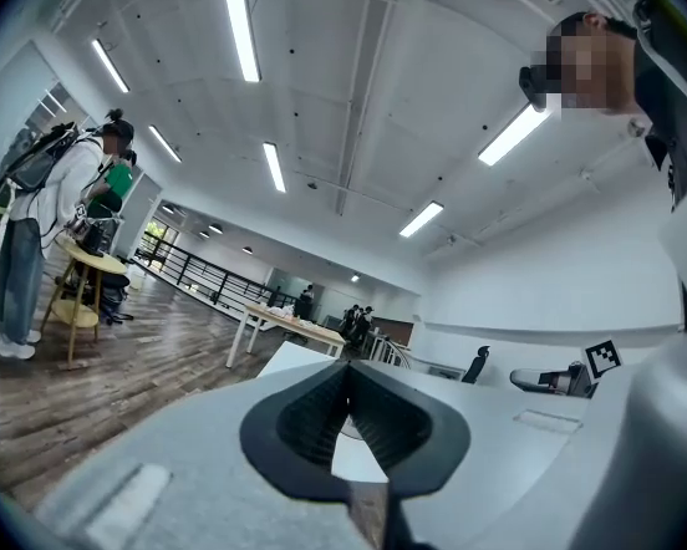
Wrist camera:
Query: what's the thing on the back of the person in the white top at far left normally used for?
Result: It's a backpack, used for carrying belongings.
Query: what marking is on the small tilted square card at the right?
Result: black and white square marker pattern
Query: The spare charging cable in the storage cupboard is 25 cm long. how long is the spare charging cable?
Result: 25 cm
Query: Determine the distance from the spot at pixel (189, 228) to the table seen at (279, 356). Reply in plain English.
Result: About 6.02 metres apart.
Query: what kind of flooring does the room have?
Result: wood-plank style floor
